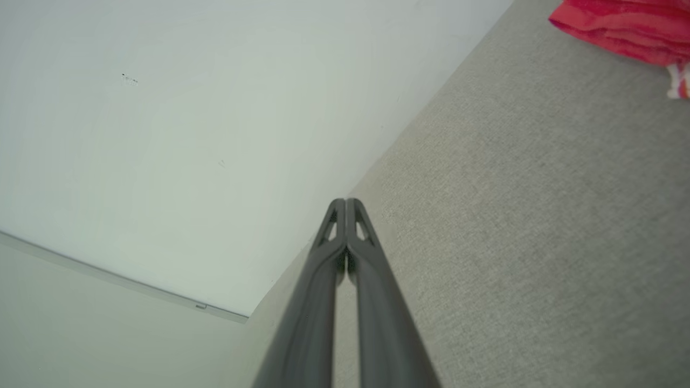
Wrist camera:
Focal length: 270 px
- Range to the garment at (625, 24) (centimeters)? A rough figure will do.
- 15 centimeters.
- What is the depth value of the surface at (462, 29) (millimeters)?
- That's 518 millimeters.
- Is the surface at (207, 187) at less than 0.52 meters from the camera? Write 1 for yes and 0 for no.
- 0
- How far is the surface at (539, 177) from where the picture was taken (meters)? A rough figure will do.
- Approximately 0.18 meters.
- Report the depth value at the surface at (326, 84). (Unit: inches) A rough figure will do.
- Somewhere near 23 inches.
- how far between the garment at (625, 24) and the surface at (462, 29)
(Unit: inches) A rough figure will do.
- Best guess: 17 inches.
